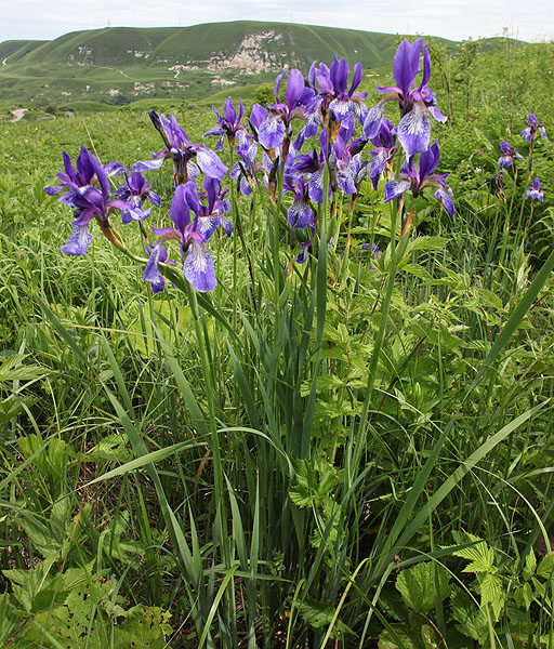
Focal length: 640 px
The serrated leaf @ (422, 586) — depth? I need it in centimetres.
around 60.7 centimetres
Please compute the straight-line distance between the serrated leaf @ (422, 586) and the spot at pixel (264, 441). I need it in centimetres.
around 20.3 centimetres
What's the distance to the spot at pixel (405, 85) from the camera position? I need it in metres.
around 0.553 metres
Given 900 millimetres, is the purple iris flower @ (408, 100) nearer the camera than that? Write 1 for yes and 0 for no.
1
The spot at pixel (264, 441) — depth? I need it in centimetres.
around 64.9 centimetres
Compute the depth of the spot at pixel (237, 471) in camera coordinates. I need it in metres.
around 0.736 metres
